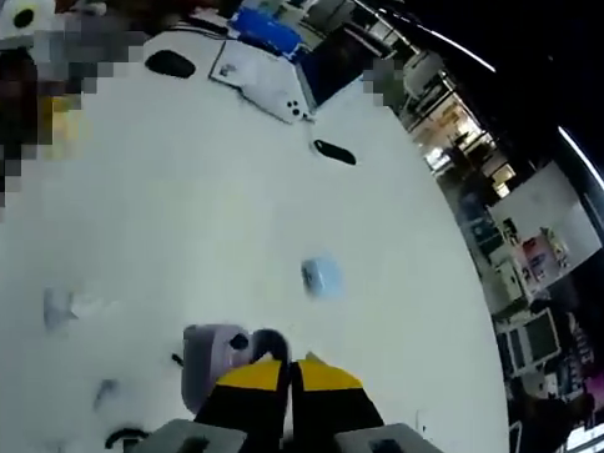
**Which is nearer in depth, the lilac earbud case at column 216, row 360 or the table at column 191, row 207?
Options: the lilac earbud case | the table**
the lilac earbud case

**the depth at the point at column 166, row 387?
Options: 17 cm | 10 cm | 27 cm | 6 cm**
17 cm

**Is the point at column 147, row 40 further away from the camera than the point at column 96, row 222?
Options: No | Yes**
Yes

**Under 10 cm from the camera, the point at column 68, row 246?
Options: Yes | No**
No

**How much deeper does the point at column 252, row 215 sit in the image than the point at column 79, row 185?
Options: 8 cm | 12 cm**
12 cm

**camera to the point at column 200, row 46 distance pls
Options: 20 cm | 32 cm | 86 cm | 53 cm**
53 cm

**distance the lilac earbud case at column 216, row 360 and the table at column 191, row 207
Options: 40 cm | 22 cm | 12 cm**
22 cm

